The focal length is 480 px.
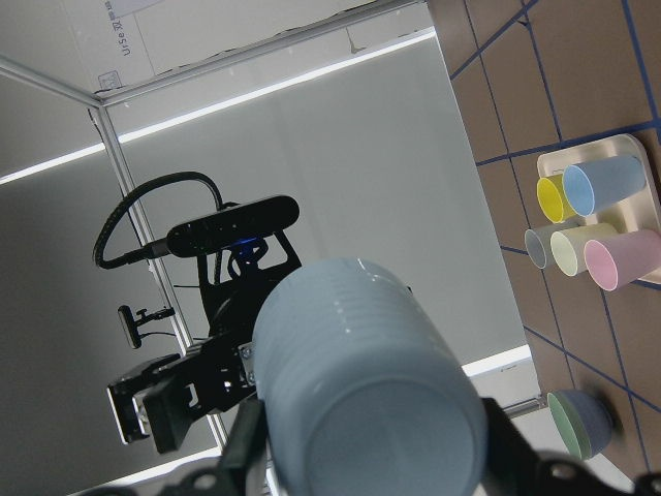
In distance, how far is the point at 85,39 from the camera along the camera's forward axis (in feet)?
7.547

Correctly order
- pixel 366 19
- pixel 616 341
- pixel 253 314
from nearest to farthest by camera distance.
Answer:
1. pixel 253 314
2. pixel 616 341
3. pixel 366 19

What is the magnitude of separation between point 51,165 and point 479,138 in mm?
2016

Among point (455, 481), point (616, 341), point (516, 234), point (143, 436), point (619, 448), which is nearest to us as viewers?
point (455, 481)

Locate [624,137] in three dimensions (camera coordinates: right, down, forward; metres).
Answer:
(0.405, -0.153, 0.665)

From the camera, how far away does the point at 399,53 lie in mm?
2258

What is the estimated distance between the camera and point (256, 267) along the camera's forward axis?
314mm

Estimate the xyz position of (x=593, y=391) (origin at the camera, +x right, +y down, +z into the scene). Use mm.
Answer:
(567, 312, 1043)

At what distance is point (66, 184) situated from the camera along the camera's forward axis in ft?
7.523

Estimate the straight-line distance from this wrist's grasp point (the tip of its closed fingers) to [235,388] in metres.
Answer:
0.107

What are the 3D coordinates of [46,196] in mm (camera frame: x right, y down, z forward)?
(-1373, -246, 2303)

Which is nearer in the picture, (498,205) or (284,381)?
(284,381)

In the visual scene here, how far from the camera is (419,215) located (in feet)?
7.765

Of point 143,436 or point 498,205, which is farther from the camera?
point 498,205

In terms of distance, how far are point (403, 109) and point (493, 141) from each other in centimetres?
122.8

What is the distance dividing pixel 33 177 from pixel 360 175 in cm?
157.0

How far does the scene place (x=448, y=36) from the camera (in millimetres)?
1195

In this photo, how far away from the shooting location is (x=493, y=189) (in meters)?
1.243

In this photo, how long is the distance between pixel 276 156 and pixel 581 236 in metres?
1.770

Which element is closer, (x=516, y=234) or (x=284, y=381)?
(x=284, y=381)

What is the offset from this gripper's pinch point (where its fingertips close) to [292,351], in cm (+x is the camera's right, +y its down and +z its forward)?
(-2.3, -2.8, -2.2)

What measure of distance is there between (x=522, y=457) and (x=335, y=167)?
2271 mm

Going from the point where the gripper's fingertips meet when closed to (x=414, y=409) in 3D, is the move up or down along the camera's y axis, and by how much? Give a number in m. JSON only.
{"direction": "up", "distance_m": 0.019}

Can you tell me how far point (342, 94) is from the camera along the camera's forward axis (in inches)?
90.24

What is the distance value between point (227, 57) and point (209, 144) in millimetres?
1105

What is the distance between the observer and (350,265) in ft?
0.574

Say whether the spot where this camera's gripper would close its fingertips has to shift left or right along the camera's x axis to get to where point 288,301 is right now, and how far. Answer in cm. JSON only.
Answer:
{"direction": "left", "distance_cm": 2.7}
